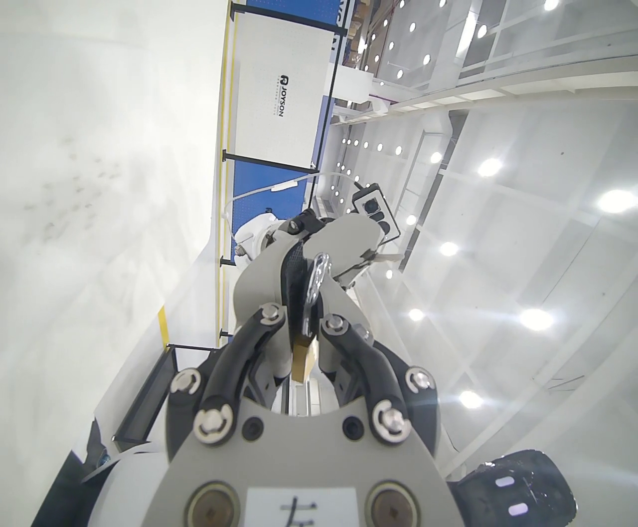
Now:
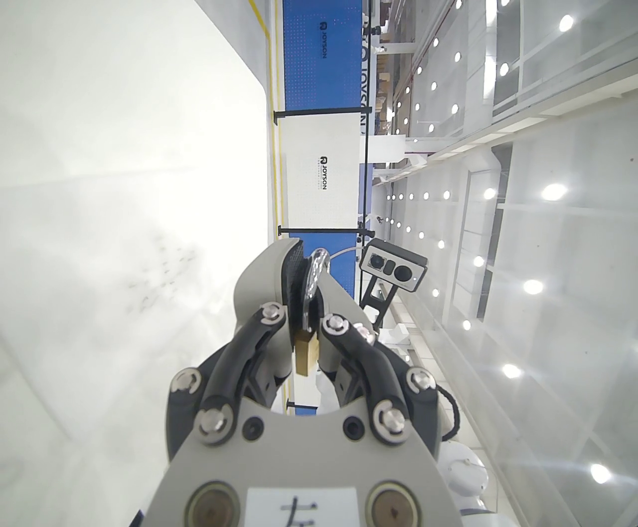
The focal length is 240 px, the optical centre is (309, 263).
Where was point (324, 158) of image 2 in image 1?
[285, 78]
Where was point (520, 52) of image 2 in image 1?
[501, 17]
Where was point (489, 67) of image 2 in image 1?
[469, 23]
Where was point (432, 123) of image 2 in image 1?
[402, 69]
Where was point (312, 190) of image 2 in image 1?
[267, 114]
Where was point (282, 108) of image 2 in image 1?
[242, 1]
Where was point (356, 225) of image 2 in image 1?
[308, 165]
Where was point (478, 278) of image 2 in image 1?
[407, 235]
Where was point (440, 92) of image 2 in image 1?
[417, 36]
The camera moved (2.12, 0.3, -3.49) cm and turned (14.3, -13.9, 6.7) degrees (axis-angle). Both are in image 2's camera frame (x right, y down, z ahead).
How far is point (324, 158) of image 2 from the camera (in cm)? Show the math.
Match in image 1: (285, 78)
Lens distortion: small
With the camera's turn undone = (285, 78) rotated by (-14.3, 13.9, -6.7) degrees = (328, 160)
Shift in x = 328 - 324 = 4 px, too small to triangulate
Depth ≈ 293.2 cm
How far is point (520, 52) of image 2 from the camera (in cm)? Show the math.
Match in image 1: (501, 17)
Lens distortion: too large to triangulate
Depth ≈ 606.9 cm
